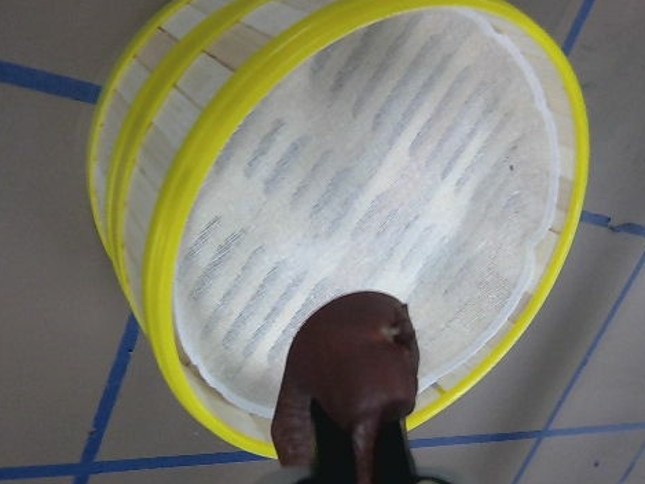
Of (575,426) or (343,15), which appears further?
(575,426)

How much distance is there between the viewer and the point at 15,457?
407mm

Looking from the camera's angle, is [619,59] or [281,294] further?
[619,59]

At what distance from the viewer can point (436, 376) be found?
0.360 m

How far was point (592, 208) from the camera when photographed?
1.825 feet

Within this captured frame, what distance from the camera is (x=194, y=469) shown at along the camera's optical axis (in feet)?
1.616

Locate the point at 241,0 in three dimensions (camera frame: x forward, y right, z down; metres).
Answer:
(0.261, -0.034, -0.100)

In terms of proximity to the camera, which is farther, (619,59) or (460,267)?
(619,59)

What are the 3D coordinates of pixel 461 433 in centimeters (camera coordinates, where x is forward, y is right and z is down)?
(65.2, 13.8, 19.0)

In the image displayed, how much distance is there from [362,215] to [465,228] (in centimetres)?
6.8

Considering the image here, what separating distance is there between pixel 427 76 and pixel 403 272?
0.356 feet

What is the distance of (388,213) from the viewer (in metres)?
0.319

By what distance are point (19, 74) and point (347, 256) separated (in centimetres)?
17.7

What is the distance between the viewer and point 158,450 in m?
0.464

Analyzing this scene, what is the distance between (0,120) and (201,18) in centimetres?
11.3

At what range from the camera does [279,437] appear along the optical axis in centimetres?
16.0

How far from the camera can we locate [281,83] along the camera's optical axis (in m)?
0.252

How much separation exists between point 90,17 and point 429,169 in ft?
0.582

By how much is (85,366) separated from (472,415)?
394 mm

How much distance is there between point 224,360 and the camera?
0.306 m

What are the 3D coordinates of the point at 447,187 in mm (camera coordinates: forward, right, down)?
(328, 64, -28)

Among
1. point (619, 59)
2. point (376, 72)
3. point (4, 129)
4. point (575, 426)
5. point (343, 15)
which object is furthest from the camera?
point (575, 426)

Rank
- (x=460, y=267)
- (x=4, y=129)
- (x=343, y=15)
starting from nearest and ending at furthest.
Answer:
(x=343, y=15) < (x=4, y=129) < (x=460, y=267)
